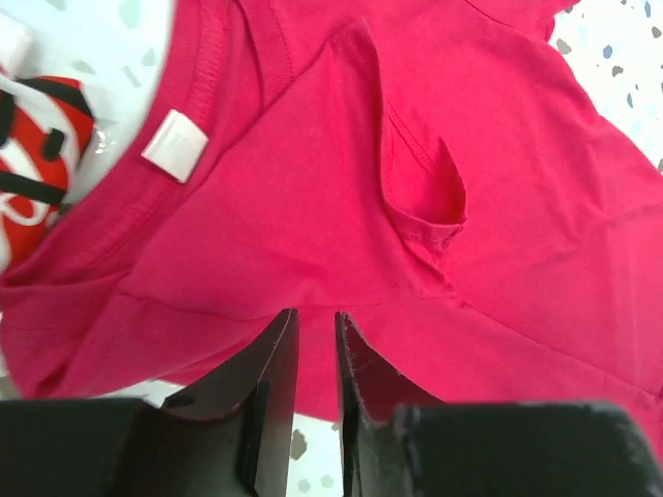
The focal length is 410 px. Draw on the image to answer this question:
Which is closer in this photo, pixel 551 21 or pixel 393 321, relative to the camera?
pixel 393 321

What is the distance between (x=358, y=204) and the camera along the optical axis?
242 millimetres

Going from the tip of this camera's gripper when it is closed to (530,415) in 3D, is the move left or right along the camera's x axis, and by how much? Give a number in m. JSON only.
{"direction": "right", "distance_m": 0.024}

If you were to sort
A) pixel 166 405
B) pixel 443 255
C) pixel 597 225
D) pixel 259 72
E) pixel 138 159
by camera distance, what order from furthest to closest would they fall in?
pixel 597 225
pixel 443 255
pixel 259 72
pixel 138 159
pixel 166 405

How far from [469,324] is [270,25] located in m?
0.238

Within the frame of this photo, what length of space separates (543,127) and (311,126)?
0.694ft

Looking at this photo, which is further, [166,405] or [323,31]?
[323,31]

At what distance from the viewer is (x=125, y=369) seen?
6.88 inches

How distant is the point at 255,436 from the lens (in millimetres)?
62

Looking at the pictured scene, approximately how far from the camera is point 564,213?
0.344 m

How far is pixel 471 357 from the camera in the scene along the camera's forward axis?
308mm

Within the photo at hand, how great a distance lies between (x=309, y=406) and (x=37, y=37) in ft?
0.754

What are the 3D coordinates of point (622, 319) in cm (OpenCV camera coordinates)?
(29.0, 6.9, 40.8)

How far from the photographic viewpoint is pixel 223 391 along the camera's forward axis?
7.6cm

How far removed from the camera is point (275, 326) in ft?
0.400

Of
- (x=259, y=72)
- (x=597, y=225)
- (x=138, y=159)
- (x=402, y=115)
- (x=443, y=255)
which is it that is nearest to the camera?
(x=138, y=159)

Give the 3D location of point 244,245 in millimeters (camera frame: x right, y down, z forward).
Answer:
(-48, -3, 210)

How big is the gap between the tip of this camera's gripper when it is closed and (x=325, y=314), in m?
0.093

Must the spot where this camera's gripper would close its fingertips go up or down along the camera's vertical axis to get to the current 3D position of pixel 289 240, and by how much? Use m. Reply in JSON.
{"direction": "up", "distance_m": 0.031}

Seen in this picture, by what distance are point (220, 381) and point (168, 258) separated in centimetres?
11.7

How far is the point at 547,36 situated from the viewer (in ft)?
1.034

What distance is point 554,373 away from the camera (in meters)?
0.360

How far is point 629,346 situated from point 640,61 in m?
0.288

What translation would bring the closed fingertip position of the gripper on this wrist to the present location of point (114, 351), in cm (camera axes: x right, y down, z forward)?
(-8.8, 1.8, 2.4)

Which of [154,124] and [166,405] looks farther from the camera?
[154,124]

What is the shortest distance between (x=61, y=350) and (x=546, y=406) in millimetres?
192

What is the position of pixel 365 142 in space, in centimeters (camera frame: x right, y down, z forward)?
(1.6, -6.5, 24.0)
